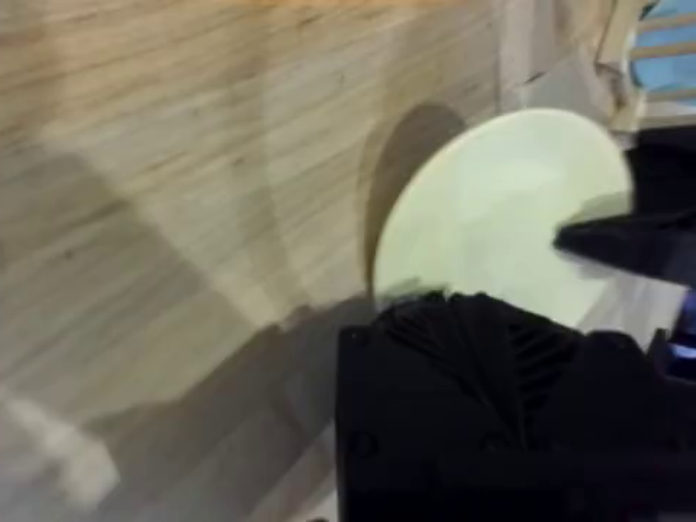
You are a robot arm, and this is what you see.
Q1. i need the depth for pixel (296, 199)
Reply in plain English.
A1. The camera sees pixel (296, 199) at a depth of 160 millimeters.

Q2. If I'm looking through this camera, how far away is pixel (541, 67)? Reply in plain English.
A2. Pixel (541, 67) sits 295 millimeters from the camera.

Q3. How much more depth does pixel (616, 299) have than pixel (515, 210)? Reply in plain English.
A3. Behind pixel (515, 210), at a greater camera distance, sits pixel (616, 299), by 294 millimeters.

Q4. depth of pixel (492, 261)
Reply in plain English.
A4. The camera sees pixel (492, 261) at a depth of 204 millimeters.

